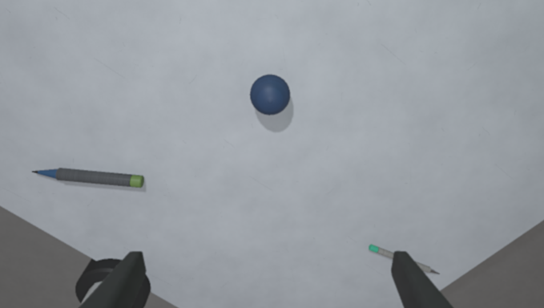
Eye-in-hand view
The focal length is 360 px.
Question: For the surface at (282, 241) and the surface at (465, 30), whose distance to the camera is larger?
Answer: The surface at (282, 241).

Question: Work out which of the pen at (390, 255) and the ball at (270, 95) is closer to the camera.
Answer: That would be the ball.

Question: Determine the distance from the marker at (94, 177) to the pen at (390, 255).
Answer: About 366 mm, straight-line.

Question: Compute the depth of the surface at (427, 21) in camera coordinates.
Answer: The surface at (427, 21) sits about 338 mm away.

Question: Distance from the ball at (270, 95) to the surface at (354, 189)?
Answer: About 165 mm apart.

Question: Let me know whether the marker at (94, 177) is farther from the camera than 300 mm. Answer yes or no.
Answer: Yes

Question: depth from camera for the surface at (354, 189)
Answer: I'd say 423 mm.

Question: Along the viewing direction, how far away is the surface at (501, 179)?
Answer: Maybe 417 mm.

